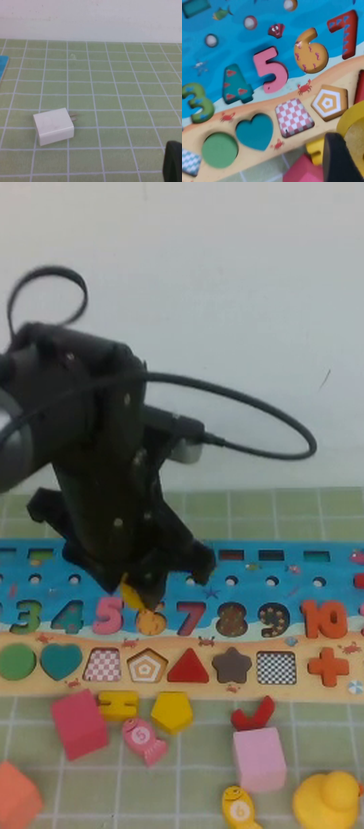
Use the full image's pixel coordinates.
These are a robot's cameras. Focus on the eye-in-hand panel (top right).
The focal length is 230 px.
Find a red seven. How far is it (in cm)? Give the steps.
Location: (345, 32)
Opposite edges: (340, 15), (355, 49)
Size in the image = sqrt((355 - 340)**2 + (49 - 15)**2) = 37 px
Real size ~ 3.3 cm
Distance = focal length * real size / size in the image = 230 * 3.3 / 37 = 20.5 cm
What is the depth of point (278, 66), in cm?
20.0
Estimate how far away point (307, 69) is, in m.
0.209
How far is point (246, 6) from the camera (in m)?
0.198
